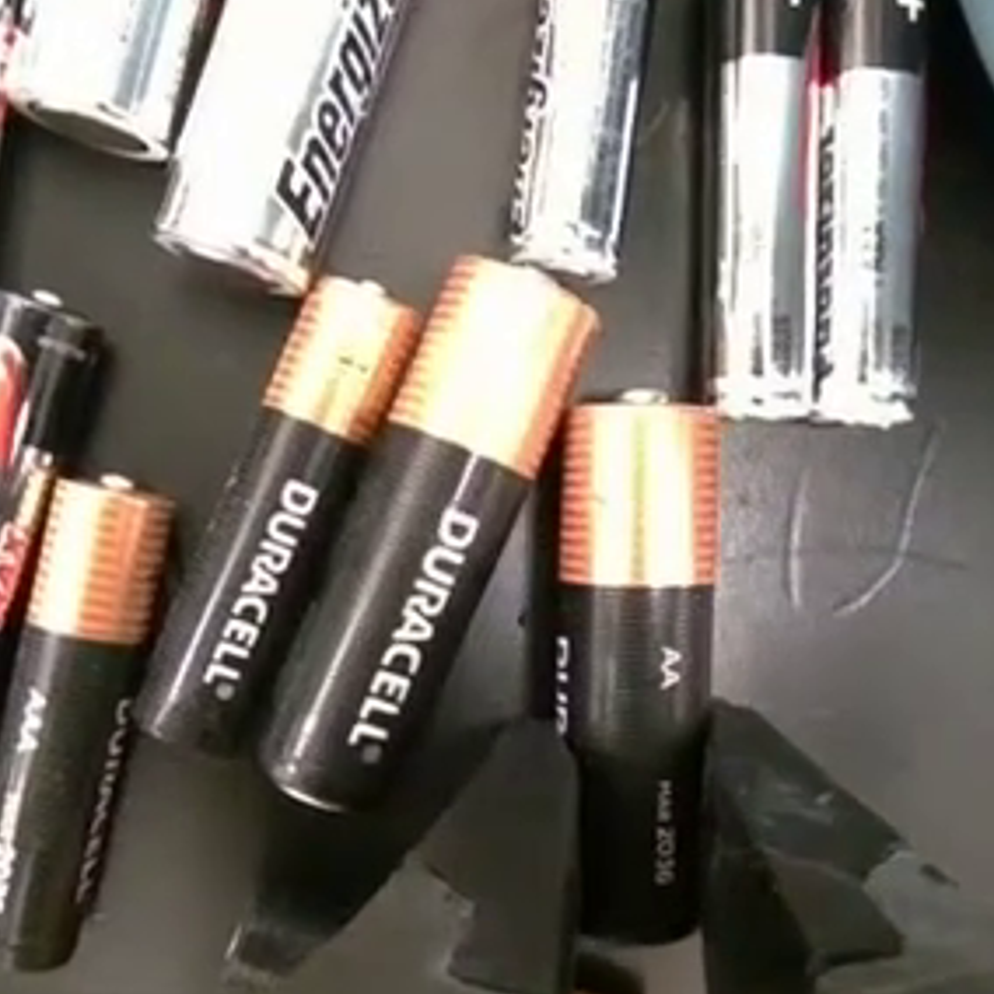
- the black-and-copper Duracell battery seen at (253, 568) camera distance: 10 cm.
- the black-and-copper Duracell battery seen at (253, 568) overall length: 4 cm.
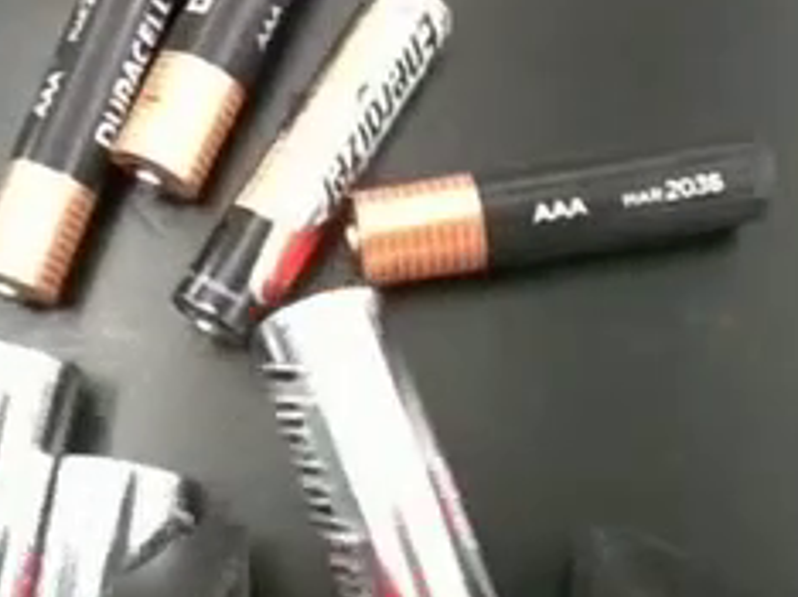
- the black-and-copper Duracell battery seen at (202, 83) camera distance: 12 cm.
- the small dark battery seen at (458, 223) overall length: 4 cm.
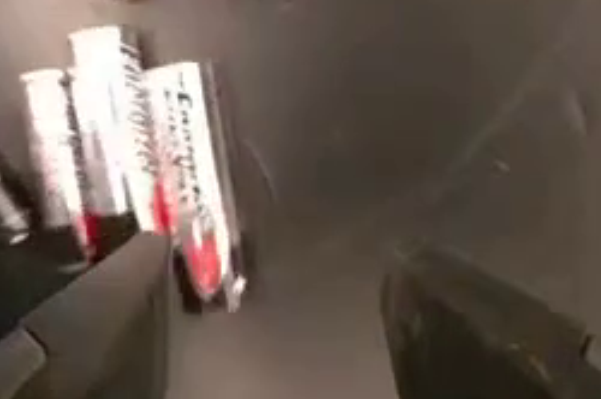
- the silvery battery seen at (183, 85) camera distance: 15 cm.
- the silvery battery seen at (183, 85) overall length: 5 cm.
